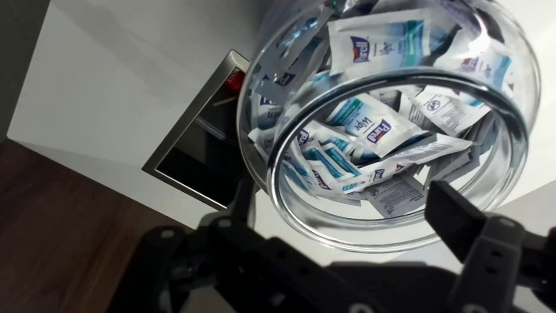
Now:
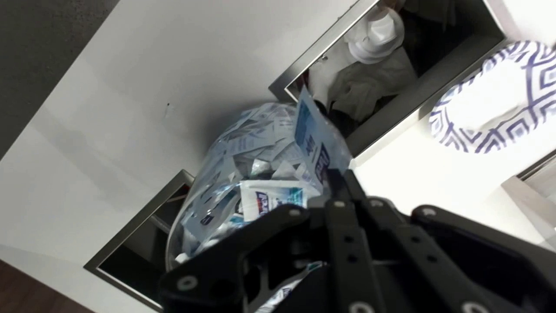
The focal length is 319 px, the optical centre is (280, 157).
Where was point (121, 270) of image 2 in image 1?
[178, 171]
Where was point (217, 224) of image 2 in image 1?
[300, 83]
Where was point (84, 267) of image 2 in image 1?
[142, 168]
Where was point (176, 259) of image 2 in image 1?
[249, 136]
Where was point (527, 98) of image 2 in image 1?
out of view
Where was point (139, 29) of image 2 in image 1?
out of view
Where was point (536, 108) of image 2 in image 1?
out of view
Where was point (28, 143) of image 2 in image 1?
[54, 29]
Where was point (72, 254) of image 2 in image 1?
[127, 156]
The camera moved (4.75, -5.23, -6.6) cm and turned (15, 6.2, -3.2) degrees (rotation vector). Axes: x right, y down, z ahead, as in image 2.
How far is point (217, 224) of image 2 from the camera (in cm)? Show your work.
Same point in image 1: (300, 83)
Lens distortion: small
With the camera's turn undone = (300, 83) rotated by (-15, -6.2, 3.2) degrees = (267, 168)
Parallax in y = 168 - 224 = -56 px
Pixels from centre = 168 - 157 = 11 px
Depth = (focal length * move down - pixels from centre * move ahead) / parallax = (319 * (-5.23) - 11 * (-6.6)) / (-56) = (-1668.37 - (-72.6)) / (-56) = -1595.77 / (-56) = 28.5 cm
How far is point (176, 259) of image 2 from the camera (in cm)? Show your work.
Same point in image 1: (249, 136)
Lens distortion: small
With the camera's turn undone = (249, 136) rotated by (-15, -6.2, 3.2) degrees = (212, 218)
Parallax in y = 218 - 259 = -41 px
Pixels from centre = 218 - 157 = 61 px
Depth = (focal length * move down - pixels from centre * move ahead) / parallax = (319 * (-5.23) - 61 * (-6.6)) / (-41) = (-1668.37 - (-402.6)) / (-41) = -1265.77 / (-41) = 30.9 cm
